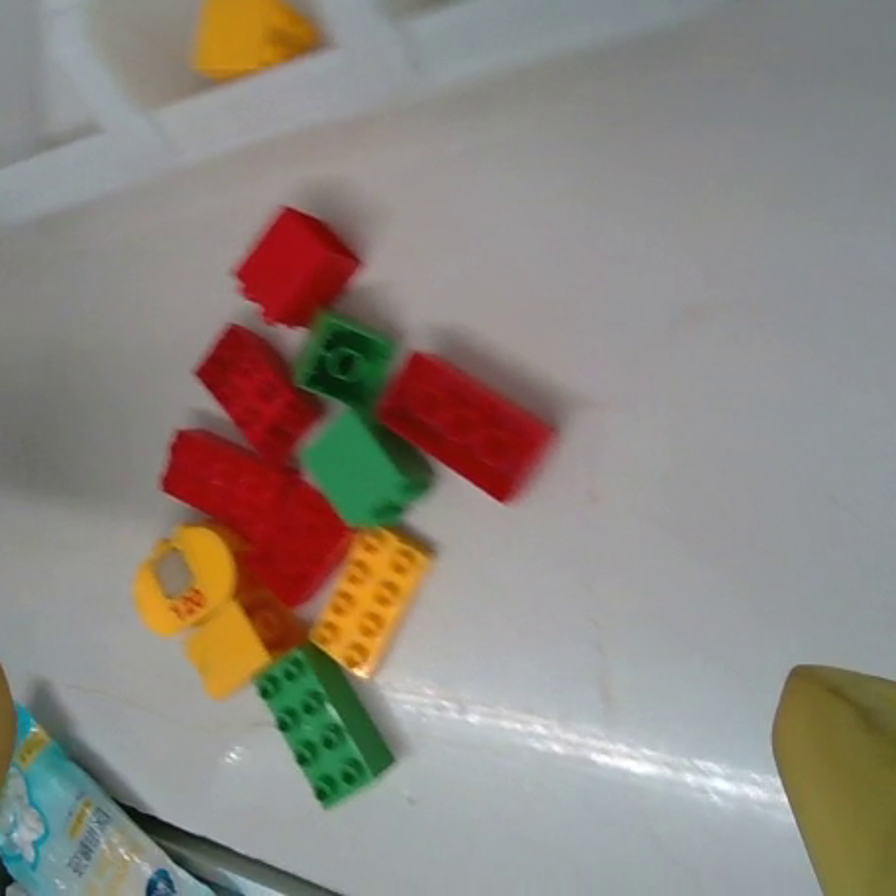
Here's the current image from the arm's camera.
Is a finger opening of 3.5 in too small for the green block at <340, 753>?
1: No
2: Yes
1: No
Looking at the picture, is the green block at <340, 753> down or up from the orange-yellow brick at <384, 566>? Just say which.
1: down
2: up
1: down
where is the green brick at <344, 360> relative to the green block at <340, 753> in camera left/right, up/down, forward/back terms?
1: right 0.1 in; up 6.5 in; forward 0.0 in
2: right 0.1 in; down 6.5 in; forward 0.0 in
1: right 0.1 in; up 6.5 in; forward 0.0 in
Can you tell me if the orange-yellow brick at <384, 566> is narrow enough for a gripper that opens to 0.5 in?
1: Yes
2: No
2: No
